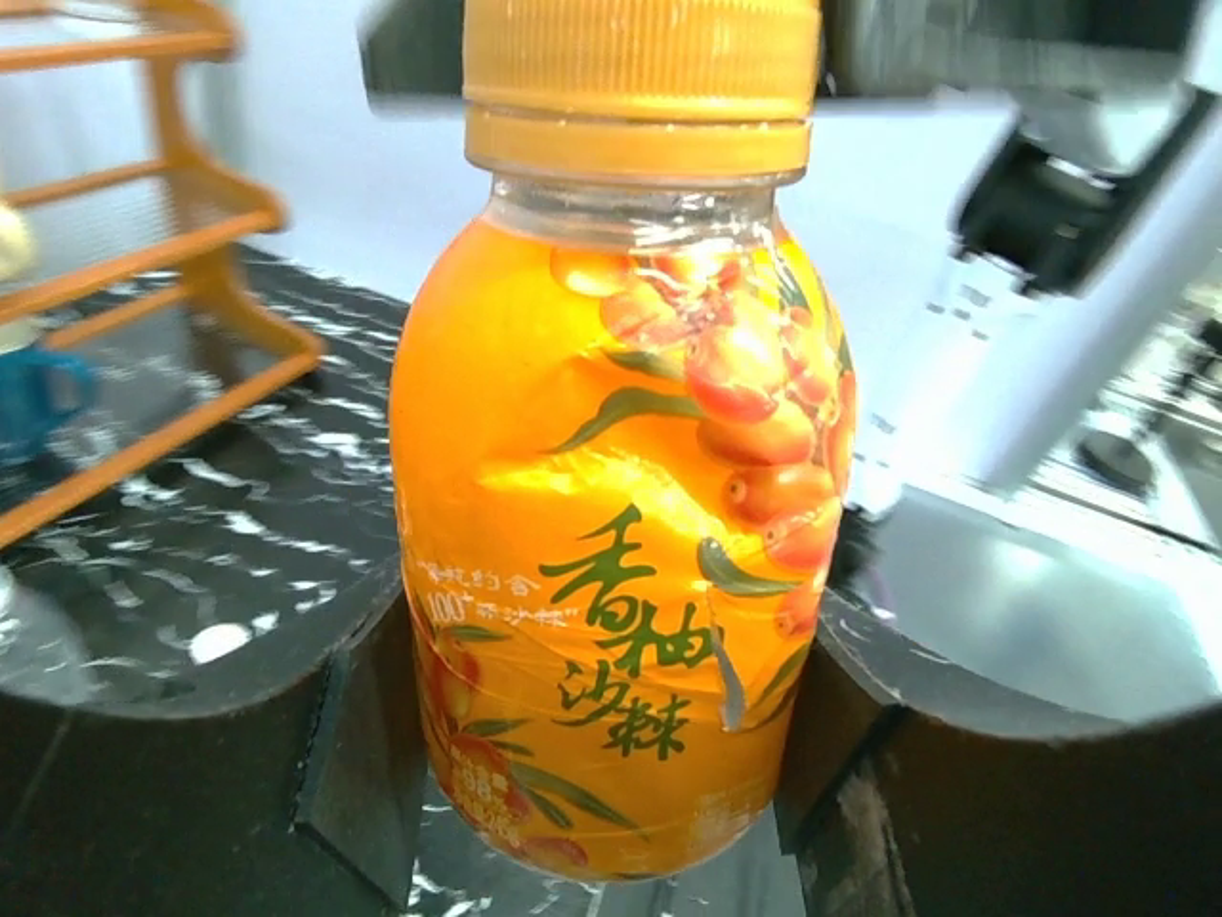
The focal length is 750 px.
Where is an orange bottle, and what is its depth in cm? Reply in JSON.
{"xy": [625, 392], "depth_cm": 7.7}
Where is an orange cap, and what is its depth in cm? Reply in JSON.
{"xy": [680, 90], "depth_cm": 7.0}
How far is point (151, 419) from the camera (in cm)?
66.5
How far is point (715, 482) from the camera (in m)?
0.08
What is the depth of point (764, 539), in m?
0.09
